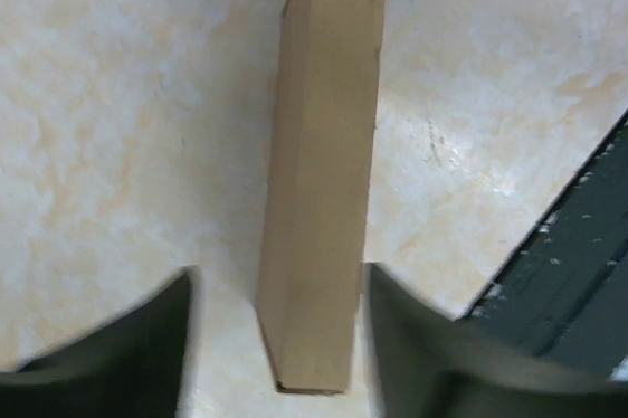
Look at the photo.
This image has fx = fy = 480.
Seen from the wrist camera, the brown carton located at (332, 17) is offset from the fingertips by 0.020 meters to the right.
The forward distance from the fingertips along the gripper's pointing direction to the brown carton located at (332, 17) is 0.103 meters.
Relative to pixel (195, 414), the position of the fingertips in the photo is higher.
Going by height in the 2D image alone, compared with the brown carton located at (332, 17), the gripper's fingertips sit lower.
